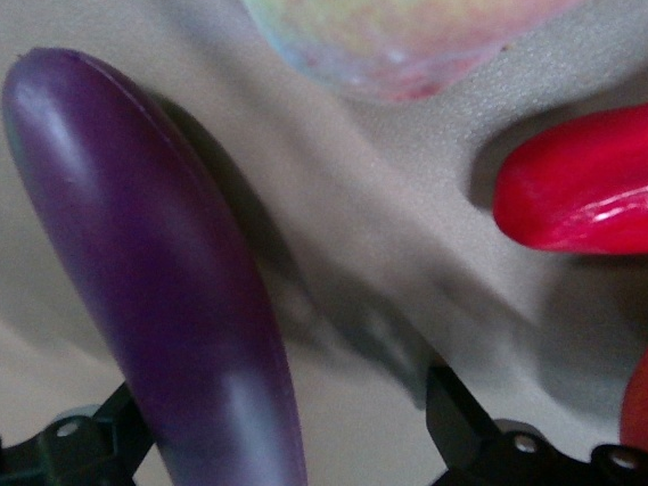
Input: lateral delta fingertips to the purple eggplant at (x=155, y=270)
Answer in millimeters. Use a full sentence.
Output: Centering the tool tip on the purple eggplant at (x=155, y=270) calls for a sideways translation of 29 mm to the left.
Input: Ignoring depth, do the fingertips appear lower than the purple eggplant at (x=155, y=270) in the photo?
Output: Yes.
